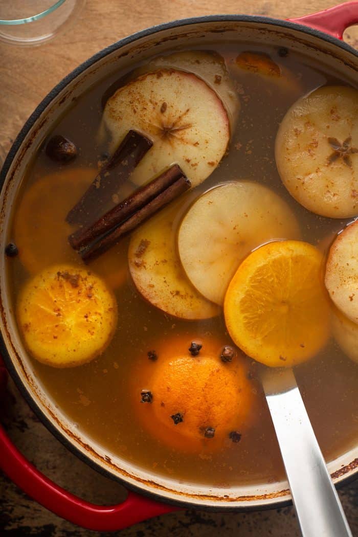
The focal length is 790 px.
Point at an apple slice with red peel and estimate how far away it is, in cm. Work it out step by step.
Pixel: (171, 124)
Endpoints: (115, 93), (224, 151)
Span in pixels = √((224 − 115)² + (151 − 93)²) = 123 px
Actual span ≈ 6.7 cm
Distance = focal length × actual span / span in pixels = 790 × 6.7 / 123 = 43.0 cm
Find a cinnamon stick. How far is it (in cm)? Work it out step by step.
Pixel: (126, 208)
Endpoints: (71, 246), (181, 170)
Span in pixels = √((181 − 71)² + (246 − 170)²) = 134 px
Actual span ≈ 7.3 cm
Distance = focal length × actual span / span in pixels = 790 × 7.3 / 134 = 43.0 cm
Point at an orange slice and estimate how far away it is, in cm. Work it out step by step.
Pixel: (278, 304)
Endpoints: (273, 366), (285, 240)
Span in pixels = √((285 − 273)² + (366 − 240)²) = 127 px
Actual span ≈ 6.9 cm
Distance = focal length × actual span / span in pixels = 790 × 6.9 / 127 = 42.9 cm
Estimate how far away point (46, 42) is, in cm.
45.6
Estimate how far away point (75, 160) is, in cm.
43.5
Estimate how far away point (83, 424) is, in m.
0.446
